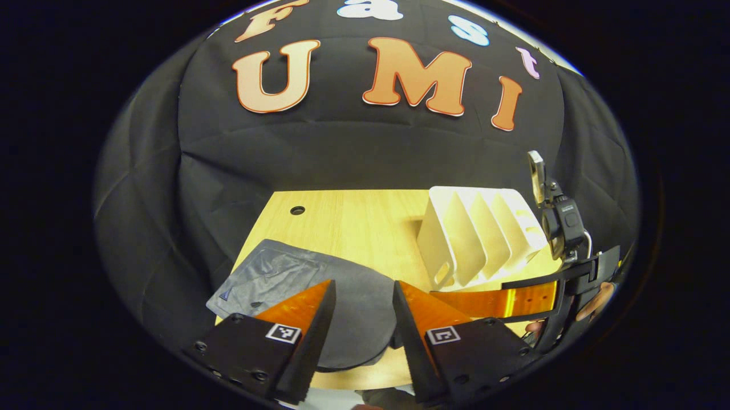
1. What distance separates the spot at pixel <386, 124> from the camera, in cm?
About 56.6 centimetres from the camera.
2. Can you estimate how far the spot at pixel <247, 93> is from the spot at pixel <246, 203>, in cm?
~55.5 centimetres
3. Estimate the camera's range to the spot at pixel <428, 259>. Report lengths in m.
Roughly 0.455 metres.
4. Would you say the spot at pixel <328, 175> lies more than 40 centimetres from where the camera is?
Yes.
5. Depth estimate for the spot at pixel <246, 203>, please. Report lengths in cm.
I'd say 73.3 centimetres.
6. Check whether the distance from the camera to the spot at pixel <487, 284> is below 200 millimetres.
No.
